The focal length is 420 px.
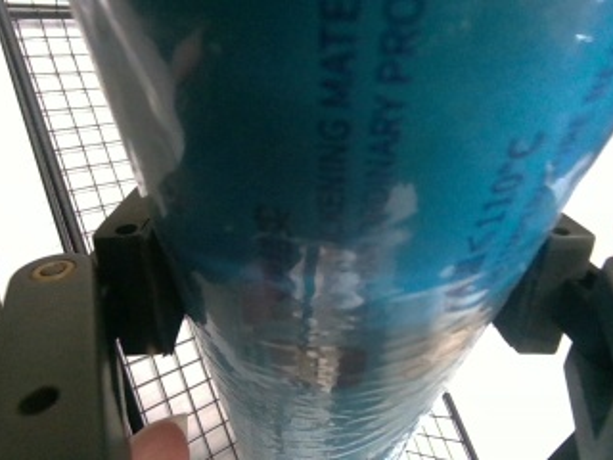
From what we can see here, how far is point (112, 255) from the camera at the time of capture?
0.078 metres

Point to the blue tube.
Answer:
(376, 192)

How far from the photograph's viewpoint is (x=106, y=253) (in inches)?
3.07

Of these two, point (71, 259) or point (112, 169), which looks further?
point (112, 169)

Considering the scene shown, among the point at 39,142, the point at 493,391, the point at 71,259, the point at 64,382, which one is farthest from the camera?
the point at 493,391

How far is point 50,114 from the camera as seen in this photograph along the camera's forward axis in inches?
10.28

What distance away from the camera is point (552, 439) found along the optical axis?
1.162 ft

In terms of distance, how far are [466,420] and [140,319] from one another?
309 millimetres

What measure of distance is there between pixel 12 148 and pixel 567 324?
12.83 inches

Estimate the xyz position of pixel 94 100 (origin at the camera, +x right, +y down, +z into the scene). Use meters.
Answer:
(-0.142, -0.087, 0.277)

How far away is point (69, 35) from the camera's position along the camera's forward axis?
0.282m

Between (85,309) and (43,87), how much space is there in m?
0.260

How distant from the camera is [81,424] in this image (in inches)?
1.91

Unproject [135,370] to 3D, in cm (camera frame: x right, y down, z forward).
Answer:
(-9.1, 7.5, 22.0)

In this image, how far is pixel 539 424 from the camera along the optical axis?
35.2 cm

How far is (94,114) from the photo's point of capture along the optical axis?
0.275 metres

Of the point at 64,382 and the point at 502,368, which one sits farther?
the point at 502,368
